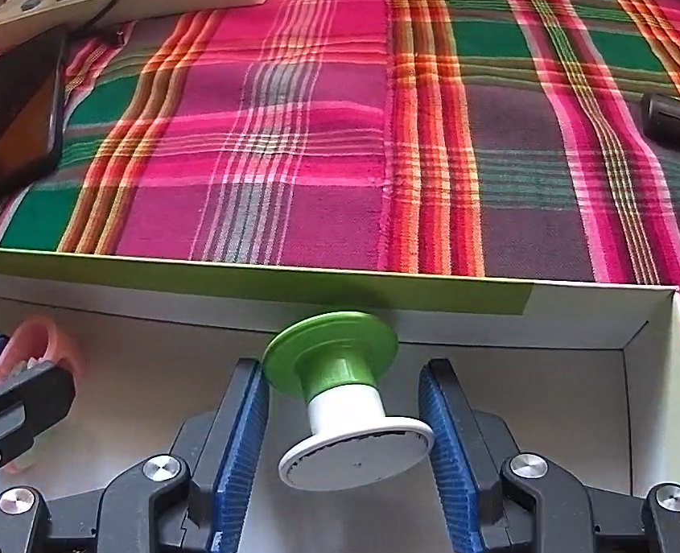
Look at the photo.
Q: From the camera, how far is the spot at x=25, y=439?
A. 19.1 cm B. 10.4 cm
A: B
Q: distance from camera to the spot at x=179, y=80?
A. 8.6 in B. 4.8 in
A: A
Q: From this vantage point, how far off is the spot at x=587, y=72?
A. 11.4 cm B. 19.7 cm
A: B
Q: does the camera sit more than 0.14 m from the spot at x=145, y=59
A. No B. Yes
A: B
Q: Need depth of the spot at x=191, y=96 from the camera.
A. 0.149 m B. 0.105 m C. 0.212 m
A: C
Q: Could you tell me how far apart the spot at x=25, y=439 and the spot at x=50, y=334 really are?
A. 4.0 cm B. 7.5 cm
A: A
